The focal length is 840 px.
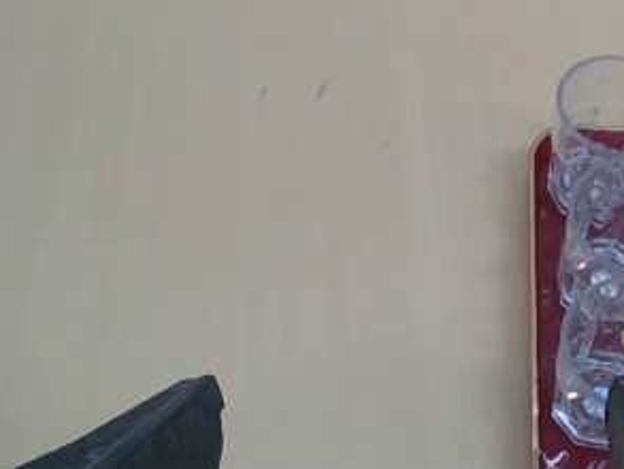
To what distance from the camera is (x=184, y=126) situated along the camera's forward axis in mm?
485

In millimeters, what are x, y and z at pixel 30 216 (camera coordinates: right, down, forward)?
(-143, -8, 459)

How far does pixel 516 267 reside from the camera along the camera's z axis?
42.5 centimetres

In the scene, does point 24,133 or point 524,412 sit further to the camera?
point 24,133

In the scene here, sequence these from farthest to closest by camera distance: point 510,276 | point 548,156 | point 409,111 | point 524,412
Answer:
point 409,111 → point 548,156 → point 510,276 → point 524,412

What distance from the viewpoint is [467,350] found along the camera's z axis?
402 mm

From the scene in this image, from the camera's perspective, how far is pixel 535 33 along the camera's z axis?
51.3 cm

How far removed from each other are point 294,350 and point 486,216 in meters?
0.126

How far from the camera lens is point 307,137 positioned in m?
0.478

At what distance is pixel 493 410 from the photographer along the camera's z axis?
385 millimetres

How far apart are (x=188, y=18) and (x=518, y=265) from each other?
253 millimetres

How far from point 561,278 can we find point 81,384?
0.778 feet

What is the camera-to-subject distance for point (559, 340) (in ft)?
1.289

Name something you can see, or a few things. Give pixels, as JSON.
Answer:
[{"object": "glasses", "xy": [618, 133]}]

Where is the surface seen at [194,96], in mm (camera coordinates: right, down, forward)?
(-64, -77, 497)

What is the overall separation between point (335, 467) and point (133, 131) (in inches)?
8.79

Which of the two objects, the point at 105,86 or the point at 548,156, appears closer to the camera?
the point at 548,156

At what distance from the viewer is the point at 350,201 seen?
453 millimetres
